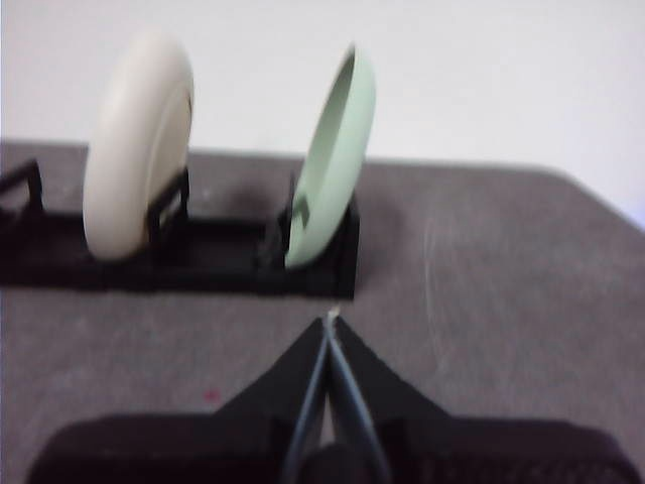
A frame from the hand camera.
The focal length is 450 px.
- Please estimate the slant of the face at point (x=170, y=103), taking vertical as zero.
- 7 degrees.
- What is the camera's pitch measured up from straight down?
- 62 degrees.
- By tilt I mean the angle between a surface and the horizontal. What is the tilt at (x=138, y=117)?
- 86 degrees.
